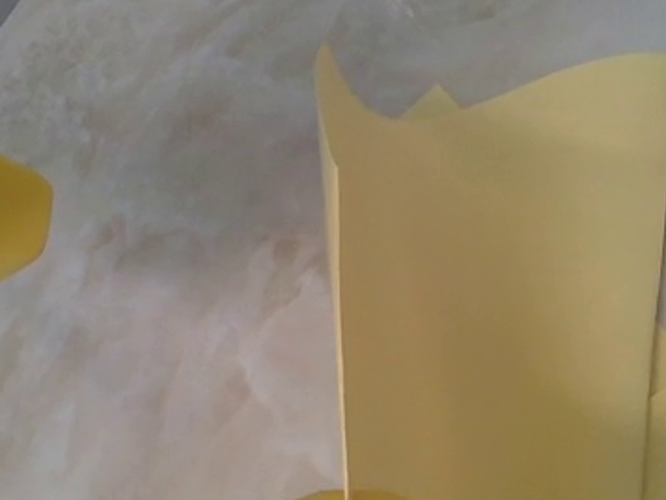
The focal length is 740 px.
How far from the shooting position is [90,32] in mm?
377

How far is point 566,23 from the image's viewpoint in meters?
0.160

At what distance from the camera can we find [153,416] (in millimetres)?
181

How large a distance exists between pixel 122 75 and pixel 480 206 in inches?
8.60

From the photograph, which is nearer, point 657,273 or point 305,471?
point 657,273

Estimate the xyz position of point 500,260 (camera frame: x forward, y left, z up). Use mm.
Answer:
(136, -31, -2)

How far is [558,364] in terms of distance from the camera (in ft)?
0.390

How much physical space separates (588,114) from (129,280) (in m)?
0.143

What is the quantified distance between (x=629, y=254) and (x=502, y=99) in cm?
5.0

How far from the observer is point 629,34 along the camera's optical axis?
14.7cm

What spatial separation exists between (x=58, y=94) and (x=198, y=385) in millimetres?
233

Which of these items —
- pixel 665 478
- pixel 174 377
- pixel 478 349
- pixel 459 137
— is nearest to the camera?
pixel 665 478

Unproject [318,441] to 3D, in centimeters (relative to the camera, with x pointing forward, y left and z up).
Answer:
(14.4, 0.3, -3.8)

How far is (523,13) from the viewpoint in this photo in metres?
0.172

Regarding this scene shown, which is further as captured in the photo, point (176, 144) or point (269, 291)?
point (176, 144)

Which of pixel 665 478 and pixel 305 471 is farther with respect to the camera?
pixel 305 471

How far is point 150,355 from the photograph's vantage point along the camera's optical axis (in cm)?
19.6

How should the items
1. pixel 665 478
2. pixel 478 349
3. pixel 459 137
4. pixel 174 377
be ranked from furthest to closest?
pixel 174 377 → pixel 459 137 → pixel 478 349 → pixel 665 478

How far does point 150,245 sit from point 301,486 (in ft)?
0.358

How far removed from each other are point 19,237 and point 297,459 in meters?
0.068

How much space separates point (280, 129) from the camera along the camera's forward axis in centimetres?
21.2

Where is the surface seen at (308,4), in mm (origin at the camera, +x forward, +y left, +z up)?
(242, 8, 81)

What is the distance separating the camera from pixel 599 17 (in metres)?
0.155
